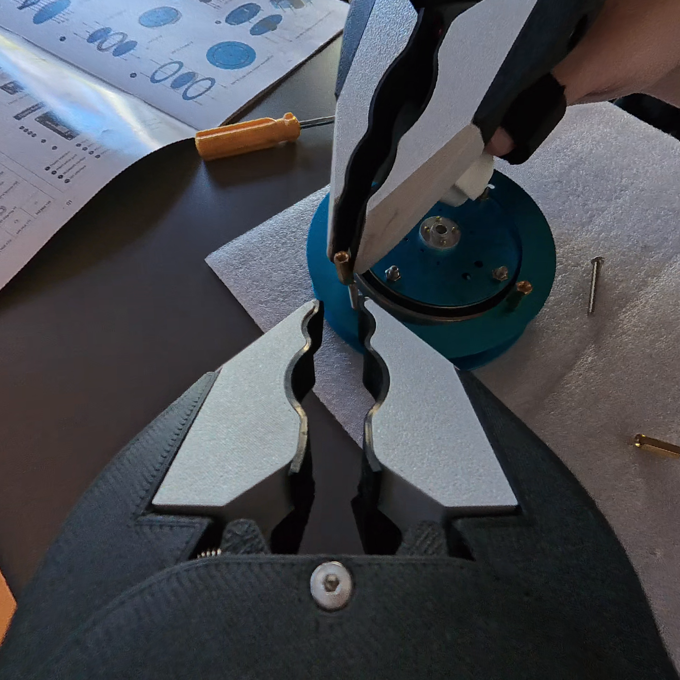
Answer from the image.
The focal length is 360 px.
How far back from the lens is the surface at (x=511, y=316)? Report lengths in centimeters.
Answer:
Depth: 16.1 centimeters.
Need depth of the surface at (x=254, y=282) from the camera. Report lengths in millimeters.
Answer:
It's roughly 199 millimeters from the lens.
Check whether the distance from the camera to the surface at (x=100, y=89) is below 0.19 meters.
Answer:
Nope.
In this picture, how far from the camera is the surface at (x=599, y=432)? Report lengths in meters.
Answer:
0.162 meters.
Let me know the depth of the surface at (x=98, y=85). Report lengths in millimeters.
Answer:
About 266 millimeters from the camera.
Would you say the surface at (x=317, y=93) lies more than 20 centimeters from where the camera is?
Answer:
Yep.
